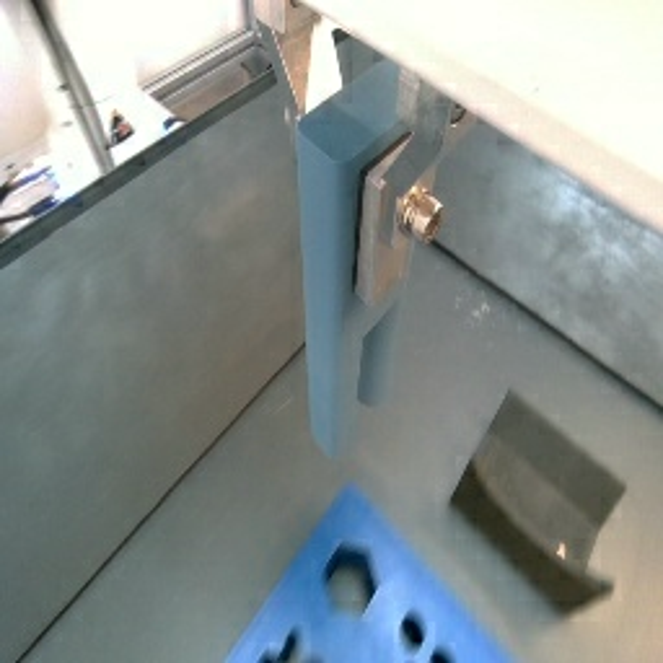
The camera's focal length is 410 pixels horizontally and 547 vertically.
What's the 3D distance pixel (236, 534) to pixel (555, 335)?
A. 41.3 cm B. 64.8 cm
A
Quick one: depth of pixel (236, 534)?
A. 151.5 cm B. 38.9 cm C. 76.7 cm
B
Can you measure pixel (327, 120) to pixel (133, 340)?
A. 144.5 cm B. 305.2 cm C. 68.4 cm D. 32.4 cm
D
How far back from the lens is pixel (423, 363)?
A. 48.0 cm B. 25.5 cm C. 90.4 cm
A
